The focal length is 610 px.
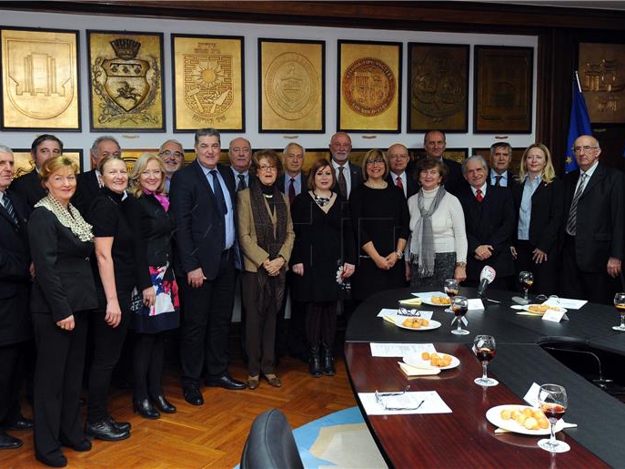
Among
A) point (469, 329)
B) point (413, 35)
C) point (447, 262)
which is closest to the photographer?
point (469, 329)

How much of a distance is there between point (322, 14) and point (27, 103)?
2.49 m

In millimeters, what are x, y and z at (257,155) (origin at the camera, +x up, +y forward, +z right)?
(559, 4287, -386)

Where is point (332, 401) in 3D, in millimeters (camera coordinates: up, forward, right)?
(-1089, 3972, 131)

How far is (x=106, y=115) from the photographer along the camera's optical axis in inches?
193

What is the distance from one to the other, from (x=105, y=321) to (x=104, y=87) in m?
2.38

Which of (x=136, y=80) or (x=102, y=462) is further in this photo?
(x=136, y=80)

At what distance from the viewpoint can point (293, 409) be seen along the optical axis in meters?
3.83

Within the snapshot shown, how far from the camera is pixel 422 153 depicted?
18.2 ft

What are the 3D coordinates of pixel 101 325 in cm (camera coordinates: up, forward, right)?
(-49, 328, -114)

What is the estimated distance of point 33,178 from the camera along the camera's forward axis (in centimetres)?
386

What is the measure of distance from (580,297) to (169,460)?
3.30 m

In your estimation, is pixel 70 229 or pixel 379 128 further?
pixel 379 128

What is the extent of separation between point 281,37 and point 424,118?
1.48m

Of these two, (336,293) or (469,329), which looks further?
(336,293)

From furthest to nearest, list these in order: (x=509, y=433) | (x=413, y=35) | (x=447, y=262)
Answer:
(x=413, y=35) > (x=447, y=262) > (x=509, y=433)

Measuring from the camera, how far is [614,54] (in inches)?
229

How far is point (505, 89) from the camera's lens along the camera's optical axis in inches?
225

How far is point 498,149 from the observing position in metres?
5.06

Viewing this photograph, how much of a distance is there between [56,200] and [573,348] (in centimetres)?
260

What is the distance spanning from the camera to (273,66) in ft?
17.2

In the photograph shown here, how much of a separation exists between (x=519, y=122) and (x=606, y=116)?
86cm

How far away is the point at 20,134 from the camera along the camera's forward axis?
4.75 m
